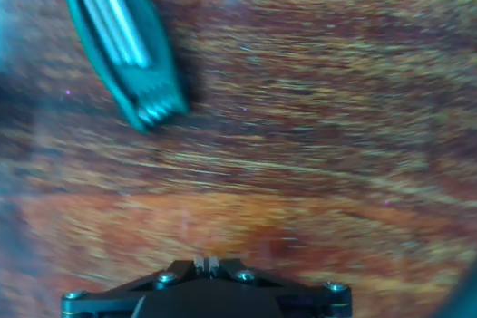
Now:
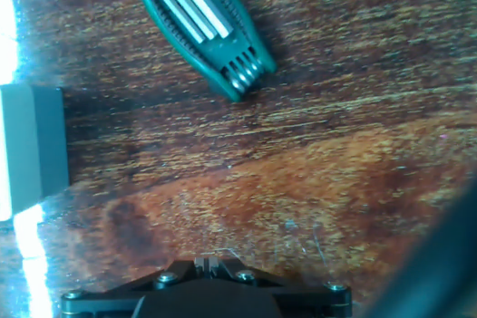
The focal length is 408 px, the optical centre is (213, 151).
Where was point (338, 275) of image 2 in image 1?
out of view
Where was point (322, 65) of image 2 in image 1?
[235, 120]
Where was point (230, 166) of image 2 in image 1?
[127, 194]
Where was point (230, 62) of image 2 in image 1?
[143, 92]
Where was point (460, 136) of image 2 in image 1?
[351, 224]
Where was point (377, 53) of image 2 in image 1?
[289, 123]
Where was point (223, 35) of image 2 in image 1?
[141, 64]
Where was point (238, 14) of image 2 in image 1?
[159, 48]
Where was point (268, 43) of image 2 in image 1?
[186, 84]
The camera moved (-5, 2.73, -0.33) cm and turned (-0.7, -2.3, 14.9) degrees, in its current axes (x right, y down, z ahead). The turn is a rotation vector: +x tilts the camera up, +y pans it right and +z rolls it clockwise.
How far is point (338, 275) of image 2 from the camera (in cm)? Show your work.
Match in image 1: out of view, so can't triangulate
Depth by eye ≈ 27.9 cm
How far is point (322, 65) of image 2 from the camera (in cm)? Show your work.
Match in image 1: (235, 120)
Lens distortion: small
With the camera's turn undone = (235, 120) rotated by (0.7, 2.3, -14.9) degrees = (242, 108)
Disparity in x = 242 - 322 = -80 px
Pixels from centre = 242 - 213 = 29 px
Depth = (focal length · move right - pixels from centre · move ahead) / disparity = (408 · (-5) - 29 · (-0.33)) / (-80) = (-2040 - (-9.57)) / (-80) = -2030.43 / (-80) = 25.4 cm
